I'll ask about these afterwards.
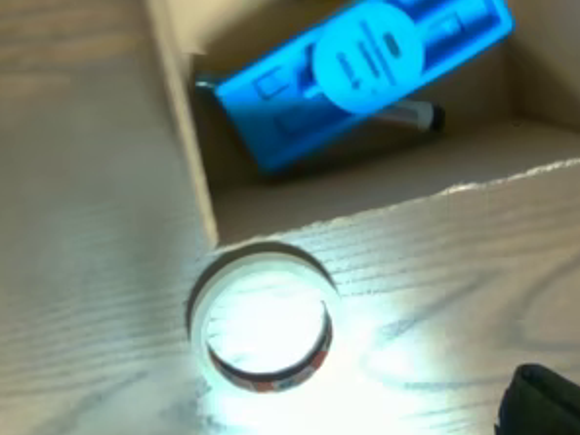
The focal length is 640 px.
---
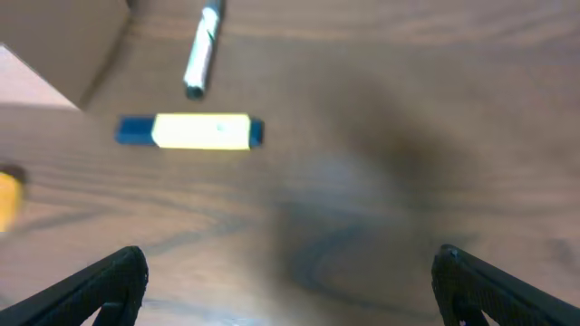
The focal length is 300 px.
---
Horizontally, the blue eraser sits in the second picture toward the left.
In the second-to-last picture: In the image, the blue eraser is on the right.
